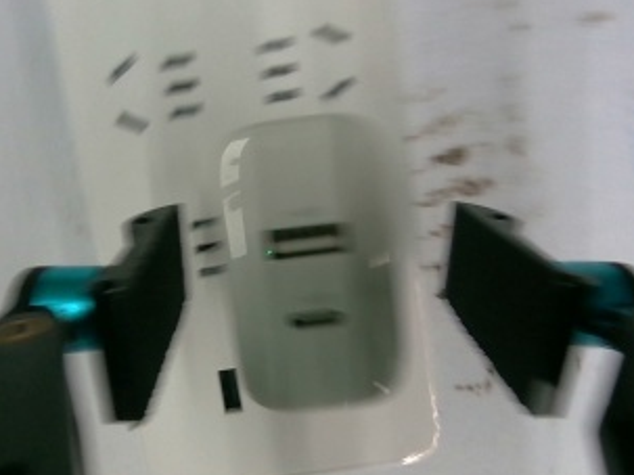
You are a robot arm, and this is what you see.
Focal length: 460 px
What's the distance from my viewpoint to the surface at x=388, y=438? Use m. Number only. 0.132
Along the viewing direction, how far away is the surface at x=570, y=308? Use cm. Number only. 7.5
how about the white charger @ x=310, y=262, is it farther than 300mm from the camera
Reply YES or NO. NO
